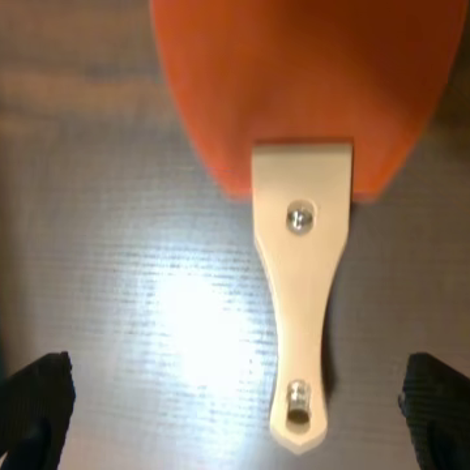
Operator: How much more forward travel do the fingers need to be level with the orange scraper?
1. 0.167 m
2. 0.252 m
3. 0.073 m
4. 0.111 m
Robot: 3. 0.073 m
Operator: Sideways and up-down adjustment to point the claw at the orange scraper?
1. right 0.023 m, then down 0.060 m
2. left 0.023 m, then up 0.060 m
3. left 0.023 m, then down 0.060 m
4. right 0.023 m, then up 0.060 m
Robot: 4. right 0.023 m, then up 0.060 m
